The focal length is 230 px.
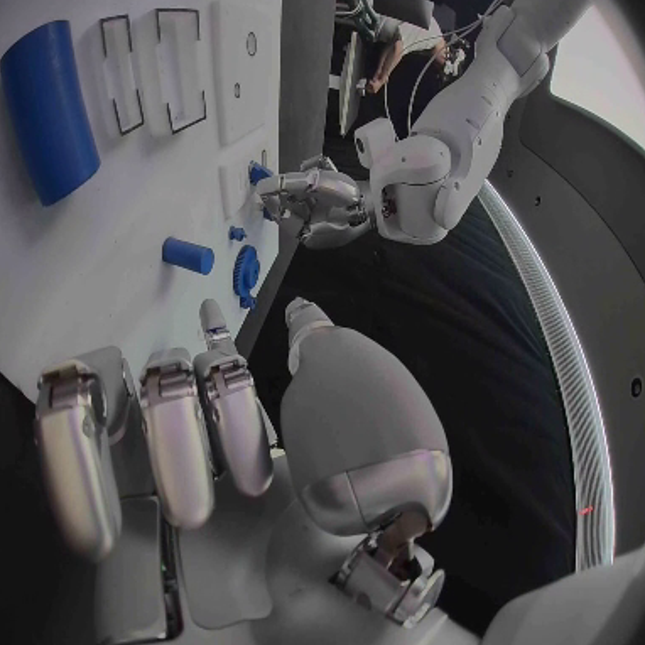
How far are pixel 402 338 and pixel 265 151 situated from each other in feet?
2.907

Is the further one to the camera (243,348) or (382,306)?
(382,306)

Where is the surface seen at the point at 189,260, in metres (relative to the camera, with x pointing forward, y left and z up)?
(0.131, 0.087, 0.034)

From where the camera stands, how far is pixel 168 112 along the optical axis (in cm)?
9.5

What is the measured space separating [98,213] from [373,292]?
1100mm

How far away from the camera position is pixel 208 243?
20.5cm

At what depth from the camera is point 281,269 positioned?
21.00 inches

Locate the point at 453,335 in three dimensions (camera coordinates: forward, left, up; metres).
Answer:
(1.092, -0.685, -0.050)

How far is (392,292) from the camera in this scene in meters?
1.144

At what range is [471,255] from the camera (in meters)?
1.626

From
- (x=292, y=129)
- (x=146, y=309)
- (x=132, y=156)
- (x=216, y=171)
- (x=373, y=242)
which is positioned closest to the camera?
(x=132, y=156)

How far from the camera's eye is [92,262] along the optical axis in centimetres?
7.9

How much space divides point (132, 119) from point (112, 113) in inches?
0.54

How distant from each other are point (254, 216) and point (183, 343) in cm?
18.5

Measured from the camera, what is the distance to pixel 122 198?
92 millimetres

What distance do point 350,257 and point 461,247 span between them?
1.099m

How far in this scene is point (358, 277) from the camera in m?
1.146

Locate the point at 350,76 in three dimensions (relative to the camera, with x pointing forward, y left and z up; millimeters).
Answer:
(1258, -255, 1387)

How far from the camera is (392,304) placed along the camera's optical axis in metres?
1.096

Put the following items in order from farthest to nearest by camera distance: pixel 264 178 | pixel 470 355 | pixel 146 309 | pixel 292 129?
pixel 470 355 → pixel 292 129 → pixel 264 178 → pixel 146 309

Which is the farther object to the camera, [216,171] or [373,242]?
[373,242]

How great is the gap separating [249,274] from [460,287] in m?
1.441

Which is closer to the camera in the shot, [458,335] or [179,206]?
[179,206]
